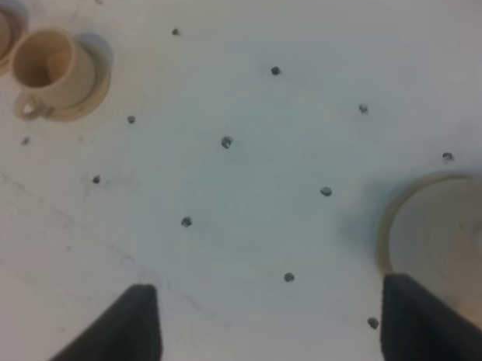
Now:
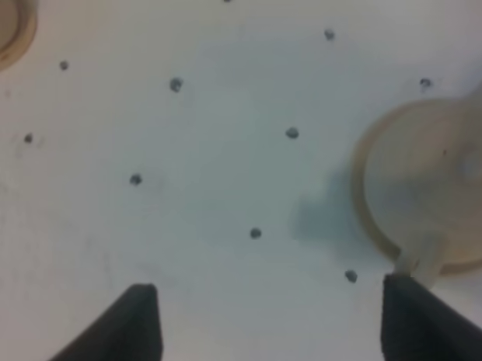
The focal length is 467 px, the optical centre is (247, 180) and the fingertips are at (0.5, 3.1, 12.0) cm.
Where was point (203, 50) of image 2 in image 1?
[251, 114]
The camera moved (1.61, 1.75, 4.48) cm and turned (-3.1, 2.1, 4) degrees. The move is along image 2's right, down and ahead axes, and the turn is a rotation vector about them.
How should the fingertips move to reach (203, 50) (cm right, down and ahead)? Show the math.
In image 1: (251, 114)
Lens distortion: small
Corrected for the turn = (251, 114) rotated by (3.1, -2.1, -4) degrees = (228, 88)
Parallax in y = 88 - 50 = 38 px
Pixels from centre = 88 - 180 = -92 px
Depth = (focal length * move down - pixels from centre * move ahead) / parallax = (467 * 1.75 - (-92) * 4.48) / 38 = (817.25 - (-412.16)) / 38 = 1229.41 / 38 = 32.4 cm
Right of the camera = (x - centre x) * depth / focal length = (203 - 247) * 32.4 / 467 = -3.1 cm
Down from the camera = (y - centre y) * depth / focal length = (50 - 180) * 32.4 / 467 = -9.0 cm
Offset = (right, down, depth) - fingertips = (-3.1, -9.0, 32.4) - (0.5, 3.1, 12.0) = (-3.6, -12.1, 20.4) cm
Would closing now pinch that exact spot? no
